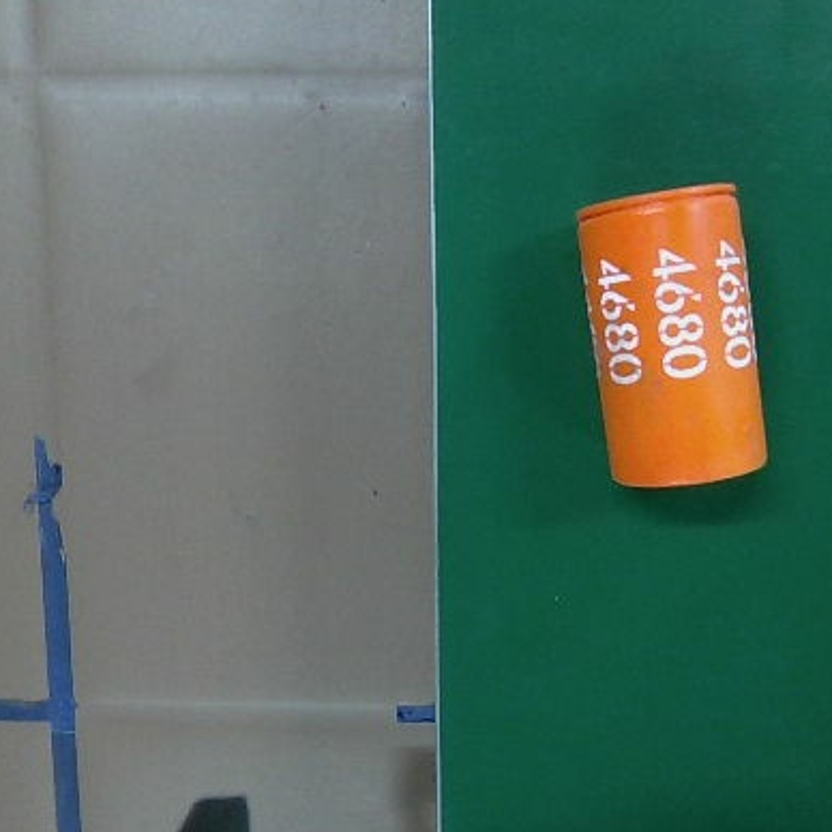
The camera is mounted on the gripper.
Could you tell me the width of the orange cylinder?
4.5 centimeters.
What is the maximum extent of the orange cylinder?
8.2 centimeters.
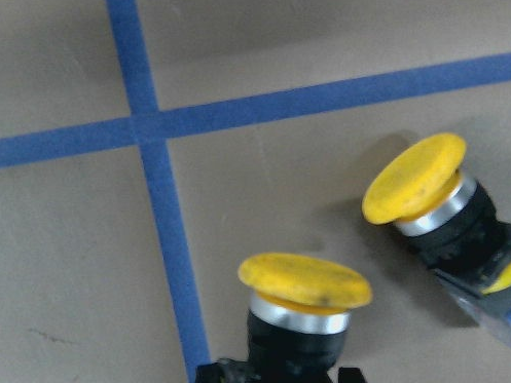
What is the maximum extent of the yellow button at (x=420, y=178)?
3.9 centimeters.
